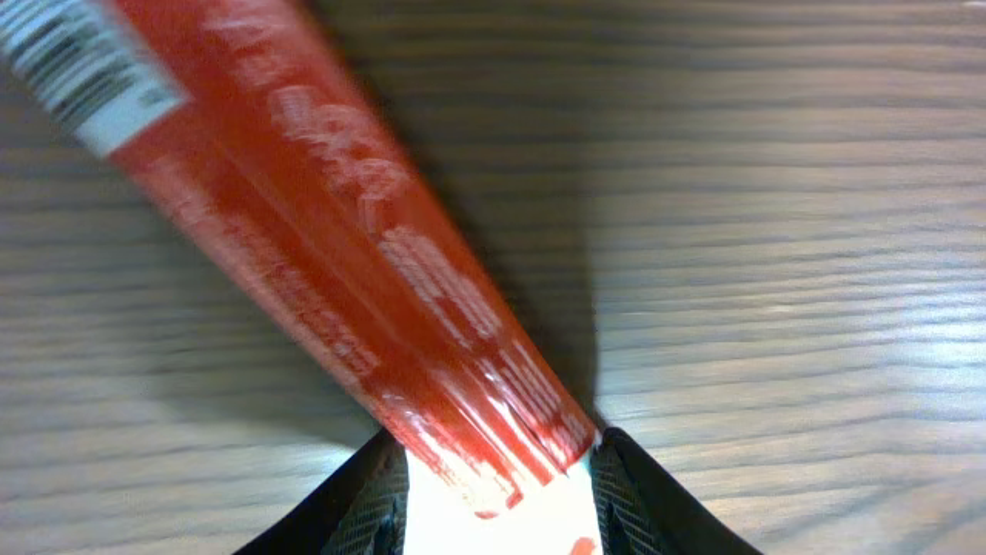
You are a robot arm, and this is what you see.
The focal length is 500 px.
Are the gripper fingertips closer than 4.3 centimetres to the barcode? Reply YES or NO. NO
